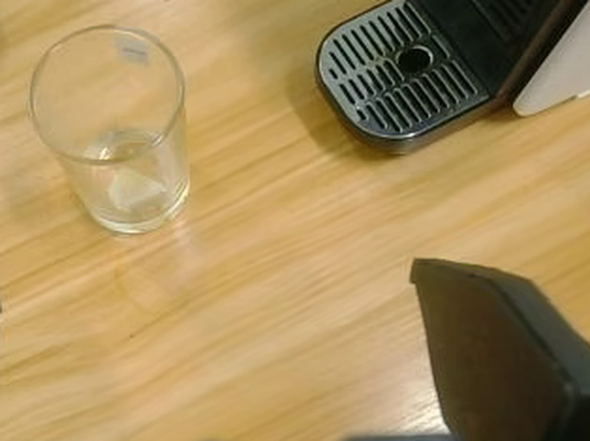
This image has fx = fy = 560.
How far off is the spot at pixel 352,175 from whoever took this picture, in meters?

0.350

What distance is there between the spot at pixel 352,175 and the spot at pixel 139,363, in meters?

0.166

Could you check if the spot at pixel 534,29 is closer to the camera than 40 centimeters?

yep

